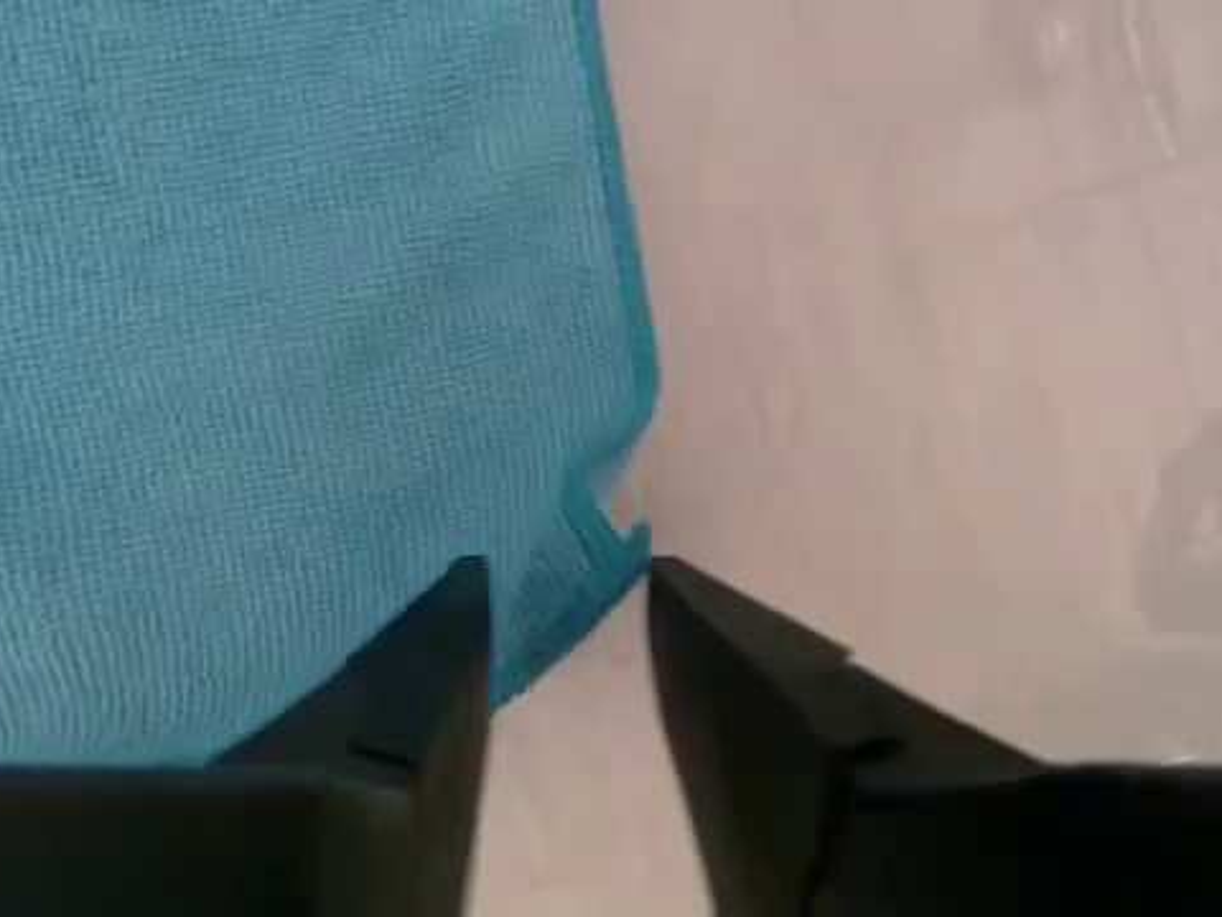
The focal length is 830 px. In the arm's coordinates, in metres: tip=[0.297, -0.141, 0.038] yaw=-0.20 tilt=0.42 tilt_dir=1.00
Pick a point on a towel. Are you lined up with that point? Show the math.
Towel: pixel (164, 342)
Going straight down, the gripper lands at: (526, 584)
Offset right in the picture ~ -0.059 m
Offset up in the picture ~ 0.039 m
Picture right, in the arm's axes = (cos(yaw), sin(yaw)) = (cos(-0.20), sin(-0.20)) = (0.980, -0.199)
Picture up, in the arm's axes = (-sin(yaw), cos(yaw)) = (0.199, 0.980)
Move = offset right * picture right + offset up * picture up = -0.059 * (0.980, -0.199) + 0.039 * (0.199, 0.980) = (-0.050, 0.050) m
Target = tip + move = (0.297, -0.141) + (-0.050, 0.050) = (0.247, -0.091) m
Length of the move = sqrt((-0.050)**2 + 0.050**2) = 0.071 m
Lined up (within 0.02 m)? 0.071 >= 0.02, so no
